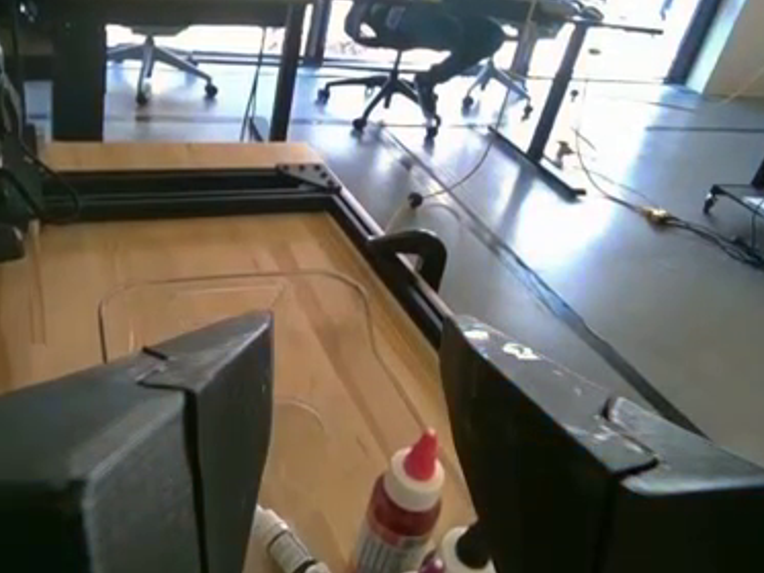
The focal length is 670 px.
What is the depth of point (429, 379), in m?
0.53
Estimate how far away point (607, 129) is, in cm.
380.9
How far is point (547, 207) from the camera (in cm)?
286.7
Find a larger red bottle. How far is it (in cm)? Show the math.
Location: (402, 512)
Edge pixels: (368, 502), (435, 522)
Span in pixels = √((435 - 368)² + (522 - 502)²) = 70 px
Physical span ≈ 3.2 cm
Depth = focal length · physical span / span in pixels = 670 · 3.2 / 70 = 30.6 cm
